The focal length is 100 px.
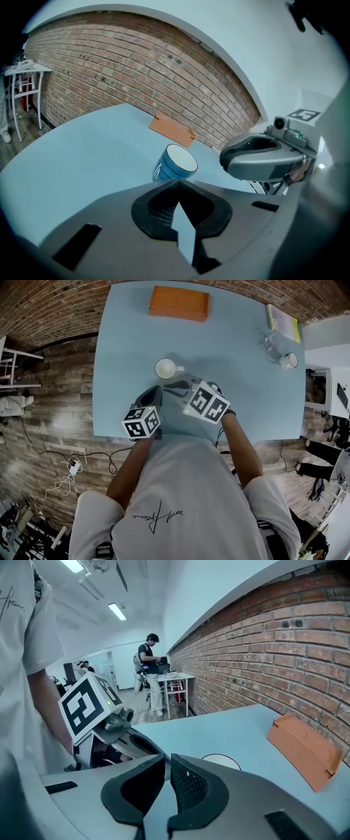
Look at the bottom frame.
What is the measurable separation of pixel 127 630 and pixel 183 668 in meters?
2.984

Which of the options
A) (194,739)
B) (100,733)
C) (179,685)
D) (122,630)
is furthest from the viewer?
(122,630)

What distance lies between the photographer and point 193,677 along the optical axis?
1652mm

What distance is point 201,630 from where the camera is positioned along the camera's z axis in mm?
1091

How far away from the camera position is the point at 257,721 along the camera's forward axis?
0.370 metres

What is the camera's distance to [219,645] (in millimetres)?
829

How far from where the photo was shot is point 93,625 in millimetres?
2784

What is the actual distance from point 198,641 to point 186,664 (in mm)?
694

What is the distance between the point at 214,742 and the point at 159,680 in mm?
1390

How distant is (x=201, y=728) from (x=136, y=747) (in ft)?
0.984

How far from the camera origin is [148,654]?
1.725m

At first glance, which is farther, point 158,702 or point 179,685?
point 158,702

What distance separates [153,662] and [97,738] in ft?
6.093

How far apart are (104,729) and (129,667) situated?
423.5 centimetres

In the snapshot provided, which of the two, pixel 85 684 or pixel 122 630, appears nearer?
pixel 85 684

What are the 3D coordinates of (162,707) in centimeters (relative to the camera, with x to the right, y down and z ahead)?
(-25.7, 15.9, 198.3)

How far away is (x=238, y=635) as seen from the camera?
0.588 m

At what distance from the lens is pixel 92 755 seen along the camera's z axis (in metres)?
0.089

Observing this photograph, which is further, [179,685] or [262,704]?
[179,685]

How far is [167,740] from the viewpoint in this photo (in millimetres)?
330

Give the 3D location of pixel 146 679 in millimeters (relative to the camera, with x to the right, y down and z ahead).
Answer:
(-523, -390, 1818)

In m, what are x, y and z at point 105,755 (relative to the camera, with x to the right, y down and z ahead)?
(-0.090, 0.072, 0.102)

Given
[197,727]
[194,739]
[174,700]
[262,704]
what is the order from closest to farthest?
[194,739] → [197,727] → [262,704] → [174,700]
